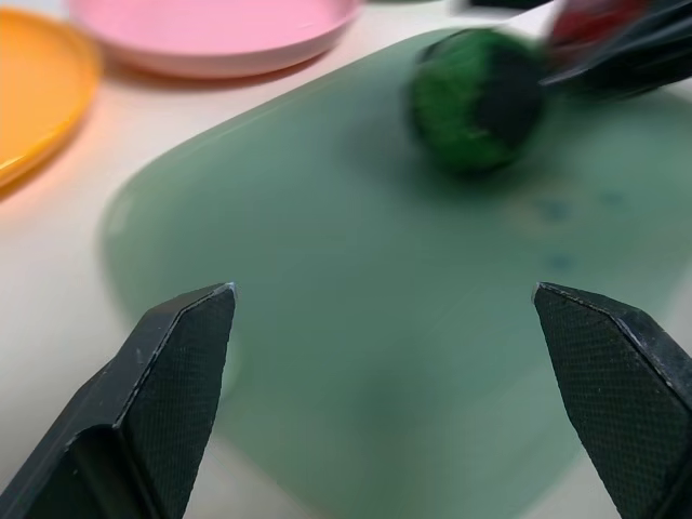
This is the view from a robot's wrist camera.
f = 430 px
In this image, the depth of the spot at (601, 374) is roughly 75 millimeters.
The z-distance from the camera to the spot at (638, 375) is 66 millimeters.
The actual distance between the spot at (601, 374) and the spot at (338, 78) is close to 238 millimeters.
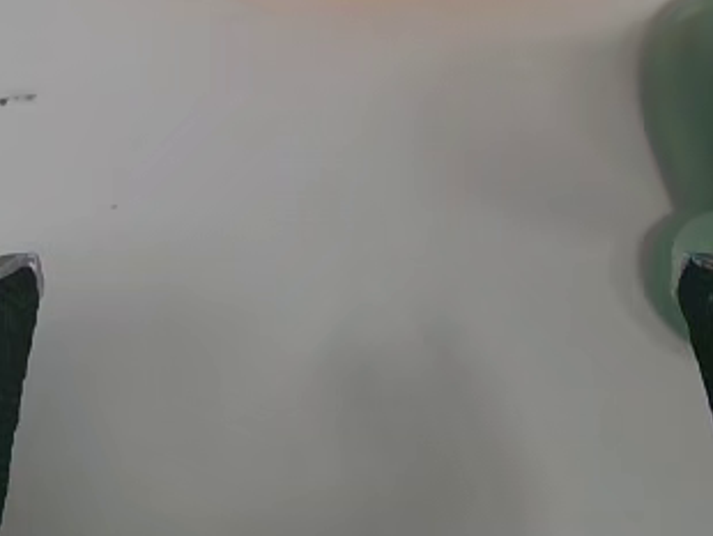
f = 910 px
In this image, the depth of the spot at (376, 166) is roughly 214 millimeters.
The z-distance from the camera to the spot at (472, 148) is 218 millimeters.
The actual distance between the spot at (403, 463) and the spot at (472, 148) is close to 85 millimeters.
